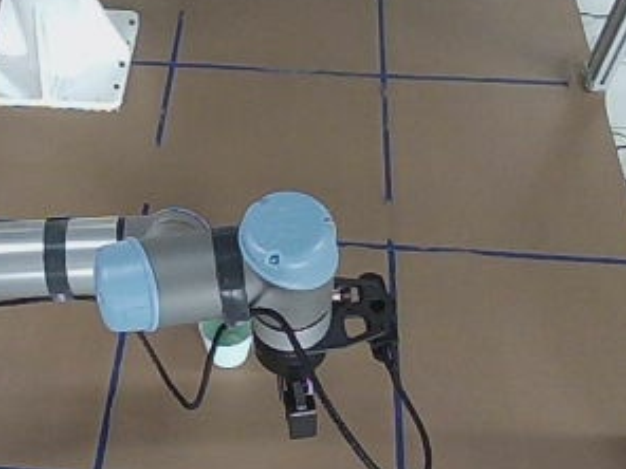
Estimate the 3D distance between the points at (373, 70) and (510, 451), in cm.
75.6
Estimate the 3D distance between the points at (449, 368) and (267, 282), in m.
0.595
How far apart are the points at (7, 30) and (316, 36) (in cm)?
58.3
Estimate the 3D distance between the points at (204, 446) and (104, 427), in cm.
13.8
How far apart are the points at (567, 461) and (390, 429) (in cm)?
23.6
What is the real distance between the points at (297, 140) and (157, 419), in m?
0.565
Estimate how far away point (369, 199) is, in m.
1.298
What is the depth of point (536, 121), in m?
1.402
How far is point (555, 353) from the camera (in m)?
1.129
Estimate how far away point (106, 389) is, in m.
1.094
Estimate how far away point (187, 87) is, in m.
1.448
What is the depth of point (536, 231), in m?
1.260
